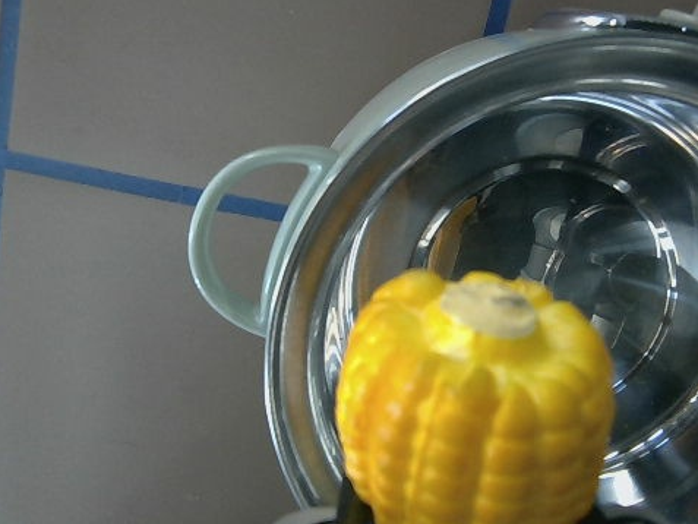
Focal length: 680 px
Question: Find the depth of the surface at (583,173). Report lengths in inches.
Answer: 12.4

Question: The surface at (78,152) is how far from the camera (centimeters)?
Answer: 36.6

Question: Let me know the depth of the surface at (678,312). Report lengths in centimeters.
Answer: 32.6

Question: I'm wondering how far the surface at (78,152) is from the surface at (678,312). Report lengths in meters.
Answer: 0.319

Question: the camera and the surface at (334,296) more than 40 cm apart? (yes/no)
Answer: no

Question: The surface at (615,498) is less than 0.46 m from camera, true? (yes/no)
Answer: yes

